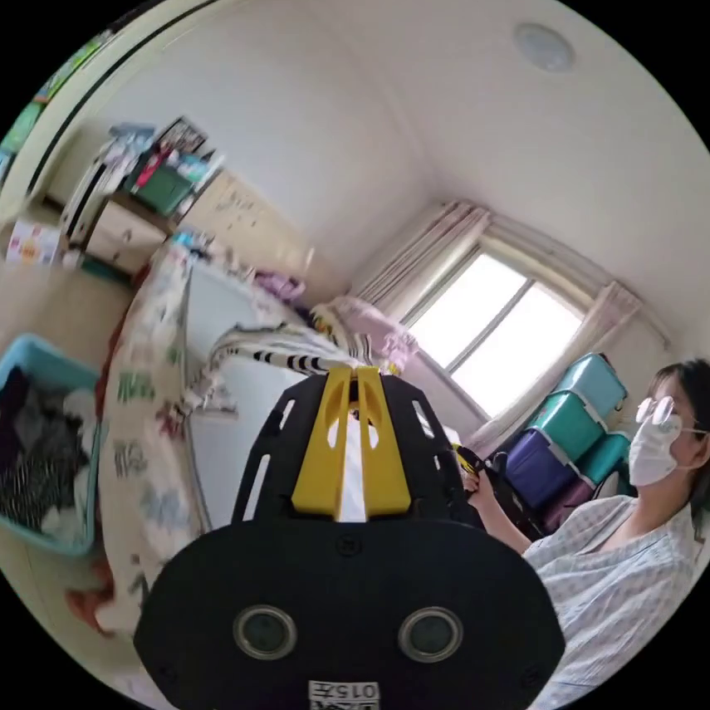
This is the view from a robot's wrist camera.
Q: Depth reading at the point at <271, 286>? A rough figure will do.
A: 205 cm
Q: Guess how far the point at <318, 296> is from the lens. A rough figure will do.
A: 271 cm
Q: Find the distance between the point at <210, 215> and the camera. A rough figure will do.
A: 155 cm
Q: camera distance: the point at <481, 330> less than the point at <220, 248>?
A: No
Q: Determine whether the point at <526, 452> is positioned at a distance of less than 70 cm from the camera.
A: No
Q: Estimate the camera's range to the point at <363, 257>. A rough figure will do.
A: 292 cm
